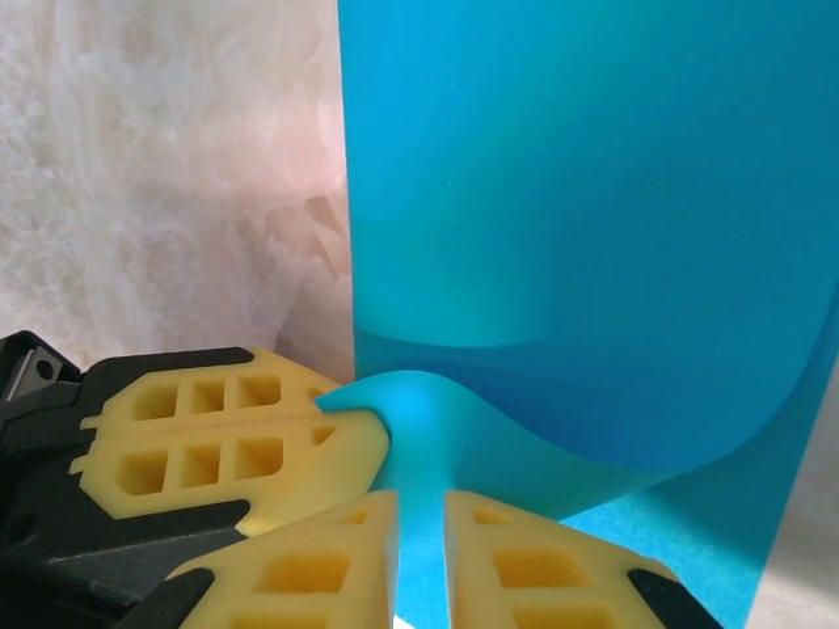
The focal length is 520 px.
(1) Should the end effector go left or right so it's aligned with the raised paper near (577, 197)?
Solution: Easy: right.
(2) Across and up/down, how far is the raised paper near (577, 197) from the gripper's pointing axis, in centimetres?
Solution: Move the gripper 2.6 centimetres to the right and 5.3 centimetres up.
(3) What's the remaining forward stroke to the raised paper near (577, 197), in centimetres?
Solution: 1.9 centimetres or so.
